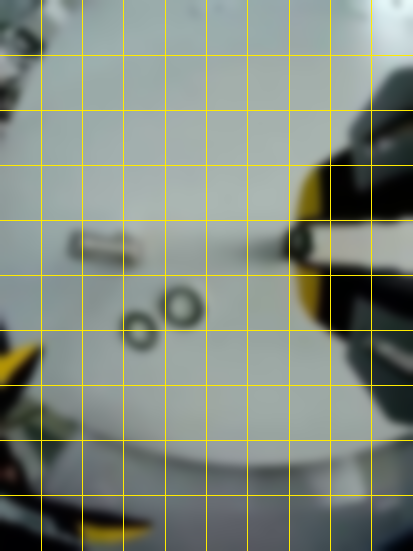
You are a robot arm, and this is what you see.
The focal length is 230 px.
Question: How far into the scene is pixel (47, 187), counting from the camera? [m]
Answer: 0.223 metres

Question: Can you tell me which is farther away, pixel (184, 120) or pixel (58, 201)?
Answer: pixel (58, 201)

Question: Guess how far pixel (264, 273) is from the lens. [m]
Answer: 0.165 metres

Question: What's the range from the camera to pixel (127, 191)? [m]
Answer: 0.192 metres

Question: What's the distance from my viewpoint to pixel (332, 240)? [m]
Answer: 0.151 metres

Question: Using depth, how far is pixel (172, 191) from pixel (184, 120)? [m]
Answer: 0.073 metres

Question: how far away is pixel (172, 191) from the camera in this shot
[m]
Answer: 0.181 metres

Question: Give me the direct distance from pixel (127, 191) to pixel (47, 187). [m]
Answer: 0.136 metres

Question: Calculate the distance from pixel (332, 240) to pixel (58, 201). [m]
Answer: 0.281 metres

